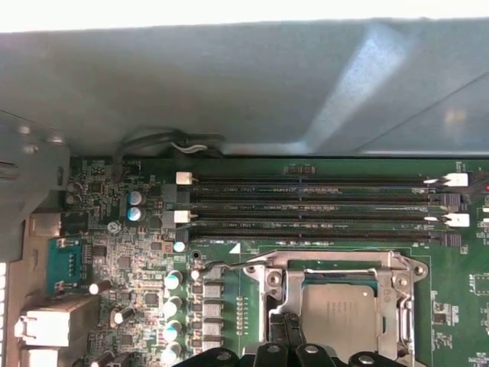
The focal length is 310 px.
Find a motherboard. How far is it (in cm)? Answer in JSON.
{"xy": [194, 248], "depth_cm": 17.7}
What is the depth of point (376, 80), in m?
0.075
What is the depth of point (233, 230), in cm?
17.5
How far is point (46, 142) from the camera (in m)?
0.130
